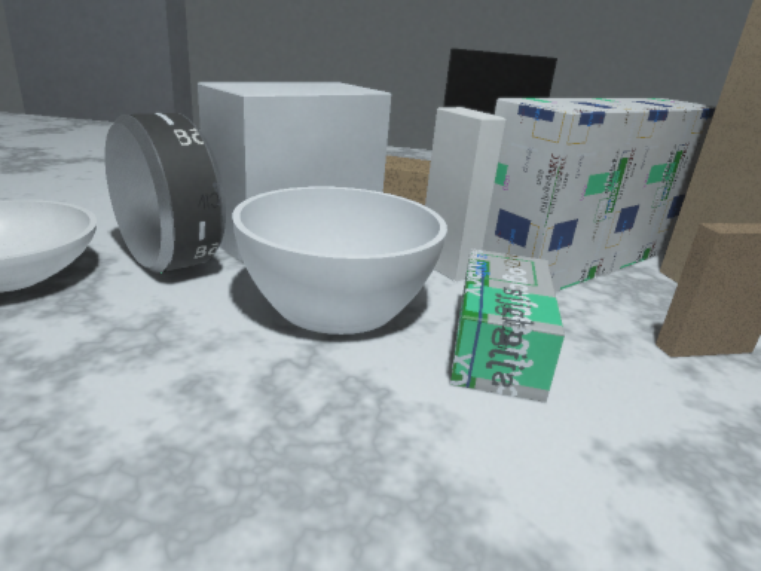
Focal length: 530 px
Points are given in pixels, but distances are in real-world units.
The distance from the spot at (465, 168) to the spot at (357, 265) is 11 centimetres.
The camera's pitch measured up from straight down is 64°.
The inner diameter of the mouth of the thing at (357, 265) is 10 centimetres.
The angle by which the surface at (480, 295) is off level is 0°.
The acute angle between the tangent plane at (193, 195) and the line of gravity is 14°.
